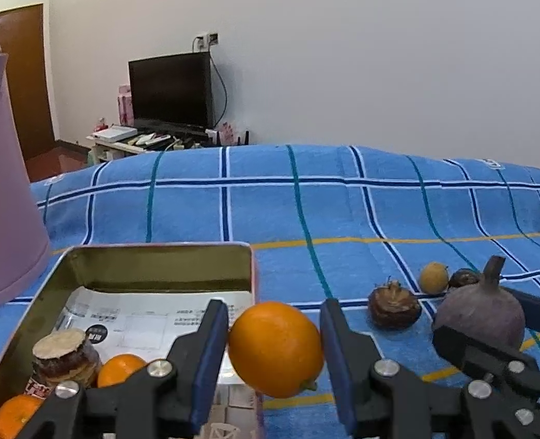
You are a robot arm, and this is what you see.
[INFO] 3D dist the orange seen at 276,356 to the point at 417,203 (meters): 0.298
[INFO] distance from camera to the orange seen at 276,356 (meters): 0.102
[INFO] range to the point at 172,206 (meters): 0.312
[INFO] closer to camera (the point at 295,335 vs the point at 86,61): point at 295,335
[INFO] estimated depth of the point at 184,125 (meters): 1.771
